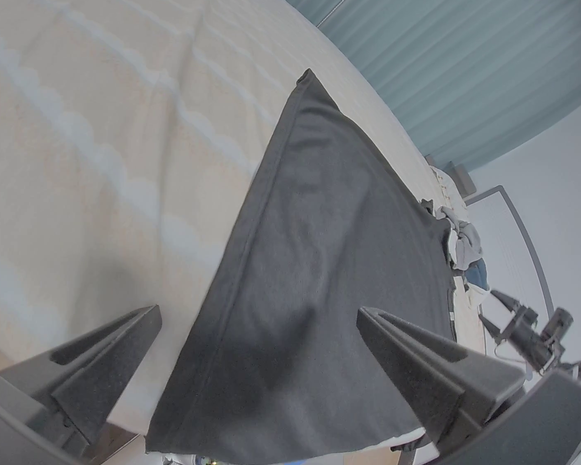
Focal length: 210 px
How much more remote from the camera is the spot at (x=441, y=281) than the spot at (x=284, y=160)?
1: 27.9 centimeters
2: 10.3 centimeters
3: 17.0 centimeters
1
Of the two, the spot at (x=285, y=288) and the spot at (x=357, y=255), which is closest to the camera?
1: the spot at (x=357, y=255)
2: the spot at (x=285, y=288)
2
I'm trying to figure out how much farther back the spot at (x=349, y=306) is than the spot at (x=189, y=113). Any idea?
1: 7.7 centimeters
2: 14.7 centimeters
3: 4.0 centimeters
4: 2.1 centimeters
3
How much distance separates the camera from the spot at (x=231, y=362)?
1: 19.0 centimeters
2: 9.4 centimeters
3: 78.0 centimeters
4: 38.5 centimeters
2
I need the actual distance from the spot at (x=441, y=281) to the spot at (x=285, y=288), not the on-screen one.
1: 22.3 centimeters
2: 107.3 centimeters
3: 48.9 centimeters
3
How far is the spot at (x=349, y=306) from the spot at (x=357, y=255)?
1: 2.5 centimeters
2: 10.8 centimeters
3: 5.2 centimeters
3
